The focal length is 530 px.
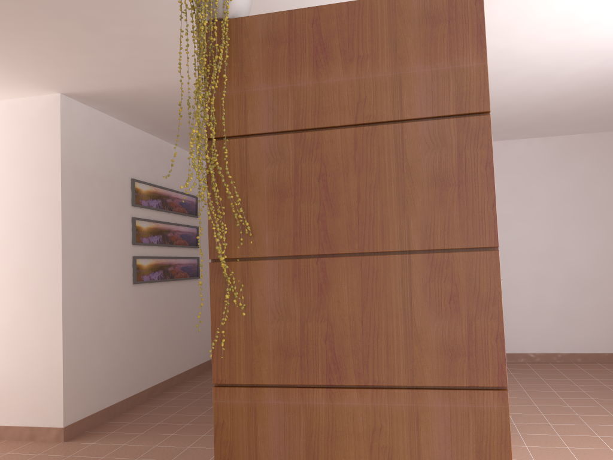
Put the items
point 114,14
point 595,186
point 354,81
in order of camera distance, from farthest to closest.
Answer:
point 595,186 > point 114,14 > point 354,81

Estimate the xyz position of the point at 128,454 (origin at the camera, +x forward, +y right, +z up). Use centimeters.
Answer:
(341, -114, -145)

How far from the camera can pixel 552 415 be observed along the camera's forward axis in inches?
154

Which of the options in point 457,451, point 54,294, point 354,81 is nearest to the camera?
point 457,451

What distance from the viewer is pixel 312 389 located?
163 cm

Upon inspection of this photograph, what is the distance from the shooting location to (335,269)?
5.38 feet

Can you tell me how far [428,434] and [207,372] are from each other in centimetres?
479

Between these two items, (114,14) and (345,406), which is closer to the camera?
(345,406)

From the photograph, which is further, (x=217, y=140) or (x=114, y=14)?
(x=114, y=14)

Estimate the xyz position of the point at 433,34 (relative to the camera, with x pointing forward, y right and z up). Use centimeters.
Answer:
(161, 38, 59)

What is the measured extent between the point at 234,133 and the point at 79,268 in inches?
109

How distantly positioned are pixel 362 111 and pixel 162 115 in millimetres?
3280

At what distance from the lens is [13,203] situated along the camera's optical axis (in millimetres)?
3925

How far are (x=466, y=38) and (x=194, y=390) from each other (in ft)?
14.5

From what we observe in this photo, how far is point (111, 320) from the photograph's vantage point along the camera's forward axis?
437 centimetres

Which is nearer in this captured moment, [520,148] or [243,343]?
[243,343]

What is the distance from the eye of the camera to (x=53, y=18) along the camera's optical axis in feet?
9.04

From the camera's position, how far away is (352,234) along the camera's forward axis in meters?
1.63

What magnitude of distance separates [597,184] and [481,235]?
200 inches

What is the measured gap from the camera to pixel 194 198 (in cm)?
607

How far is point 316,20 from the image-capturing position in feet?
5.57

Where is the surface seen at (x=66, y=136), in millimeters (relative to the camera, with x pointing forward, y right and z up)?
(3928, -1779, 689)

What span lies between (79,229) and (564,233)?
493 centimetres
